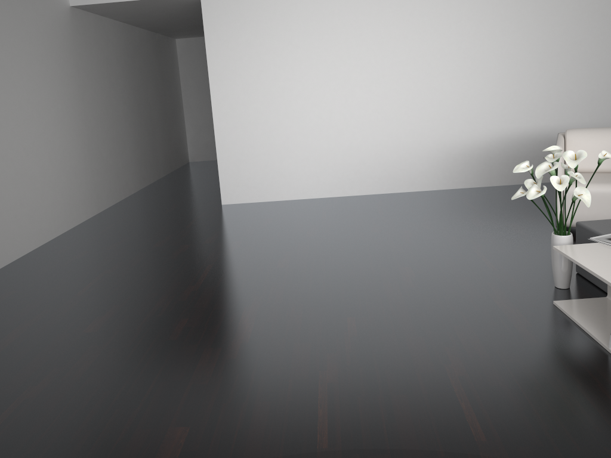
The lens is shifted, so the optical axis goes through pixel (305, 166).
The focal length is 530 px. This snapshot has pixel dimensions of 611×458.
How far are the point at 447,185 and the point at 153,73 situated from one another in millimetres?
4883

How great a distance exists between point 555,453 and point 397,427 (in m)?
0.51

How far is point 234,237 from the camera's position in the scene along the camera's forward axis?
4.50 metres

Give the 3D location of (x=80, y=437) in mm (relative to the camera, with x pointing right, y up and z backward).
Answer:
(-836, -1011, -1955)

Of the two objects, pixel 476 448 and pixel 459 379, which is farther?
pixel 459 379

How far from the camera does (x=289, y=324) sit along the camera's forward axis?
9.03ft

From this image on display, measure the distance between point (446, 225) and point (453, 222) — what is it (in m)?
0.11

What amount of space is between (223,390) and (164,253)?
7.12 feet

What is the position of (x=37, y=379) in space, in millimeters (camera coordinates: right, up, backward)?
(-1220, -974, -2395)

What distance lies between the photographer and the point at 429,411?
76.5 inches

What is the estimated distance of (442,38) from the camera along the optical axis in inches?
216

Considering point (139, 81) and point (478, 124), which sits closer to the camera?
point (478, 124)

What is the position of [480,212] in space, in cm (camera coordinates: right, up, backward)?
(156, -41, -469)

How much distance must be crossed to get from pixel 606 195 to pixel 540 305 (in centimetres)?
138

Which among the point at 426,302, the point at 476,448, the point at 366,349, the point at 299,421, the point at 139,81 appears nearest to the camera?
the point at 476,448

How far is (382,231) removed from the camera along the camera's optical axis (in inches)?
170

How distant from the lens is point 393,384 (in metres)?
2.13

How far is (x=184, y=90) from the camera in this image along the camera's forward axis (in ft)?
31.7

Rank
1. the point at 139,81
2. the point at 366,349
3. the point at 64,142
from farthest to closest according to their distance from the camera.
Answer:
the point at 139,81 → the point at 64,142 → the point at 366,349

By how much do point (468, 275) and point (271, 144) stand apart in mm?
2990

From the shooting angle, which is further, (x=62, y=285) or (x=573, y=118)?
(x=573, y=118)

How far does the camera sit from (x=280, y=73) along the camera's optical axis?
18.4 ft

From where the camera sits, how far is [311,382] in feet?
7.21
